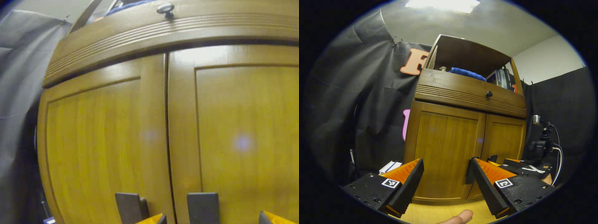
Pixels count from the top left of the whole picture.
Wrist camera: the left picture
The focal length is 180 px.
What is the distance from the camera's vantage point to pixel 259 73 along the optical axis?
0.553 feet

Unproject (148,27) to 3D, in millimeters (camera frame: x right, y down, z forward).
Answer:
(-14, -150, 245)

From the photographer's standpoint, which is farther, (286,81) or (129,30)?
(129,30)

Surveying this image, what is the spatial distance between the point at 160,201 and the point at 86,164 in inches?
4.94

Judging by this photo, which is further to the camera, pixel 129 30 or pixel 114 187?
pixel 129 30

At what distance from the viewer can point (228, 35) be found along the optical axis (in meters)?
0.191

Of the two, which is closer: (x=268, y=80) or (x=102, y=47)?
(x=268, y=80)

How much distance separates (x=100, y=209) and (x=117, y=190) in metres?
0.056

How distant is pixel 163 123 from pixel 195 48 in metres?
0.117

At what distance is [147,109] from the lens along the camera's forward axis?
219 mm

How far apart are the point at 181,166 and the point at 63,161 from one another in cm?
20.7

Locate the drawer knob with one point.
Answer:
(165, 9)

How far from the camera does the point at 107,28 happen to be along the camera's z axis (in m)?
0.285

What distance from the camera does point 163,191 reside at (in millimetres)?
188

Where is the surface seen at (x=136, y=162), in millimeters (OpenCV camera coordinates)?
(-19, 70, 210)

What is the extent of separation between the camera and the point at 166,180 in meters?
0.189

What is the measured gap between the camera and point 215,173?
16.5 cm

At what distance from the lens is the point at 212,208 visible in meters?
0.135
